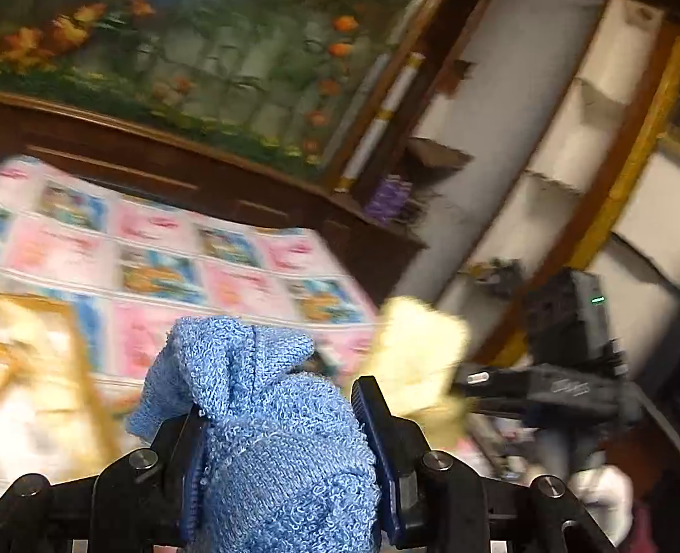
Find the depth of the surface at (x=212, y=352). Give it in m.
approx. 0.10 m
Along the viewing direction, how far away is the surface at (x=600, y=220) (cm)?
approx. 126 cm
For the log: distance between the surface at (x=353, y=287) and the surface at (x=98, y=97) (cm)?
approx. 113 cm
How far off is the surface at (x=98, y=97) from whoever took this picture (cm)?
approx. 109 cm
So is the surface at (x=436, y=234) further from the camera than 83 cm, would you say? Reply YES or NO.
YES
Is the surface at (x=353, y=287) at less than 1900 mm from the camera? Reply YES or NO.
YES
